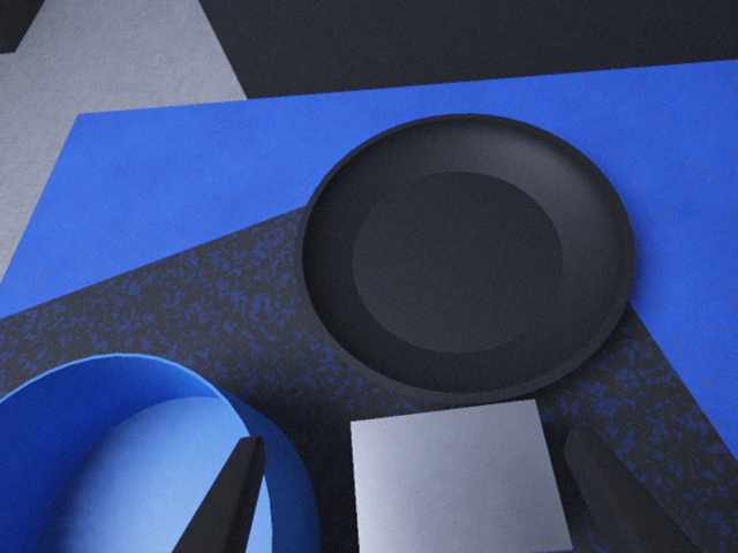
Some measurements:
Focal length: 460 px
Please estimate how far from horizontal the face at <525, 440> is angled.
about 0°
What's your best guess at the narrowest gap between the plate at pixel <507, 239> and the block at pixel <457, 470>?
about 0.006 m
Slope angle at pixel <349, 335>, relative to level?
about 37°
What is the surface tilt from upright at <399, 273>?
about 90°
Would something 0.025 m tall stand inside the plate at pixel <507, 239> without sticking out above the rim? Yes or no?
no
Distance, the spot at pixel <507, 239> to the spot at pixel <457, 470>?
about 0.126 m
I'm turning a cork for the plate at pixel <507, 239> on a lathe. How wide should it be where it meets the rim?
about 0.153 m
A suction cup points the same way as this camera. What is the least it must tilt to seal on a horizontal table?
about 28°
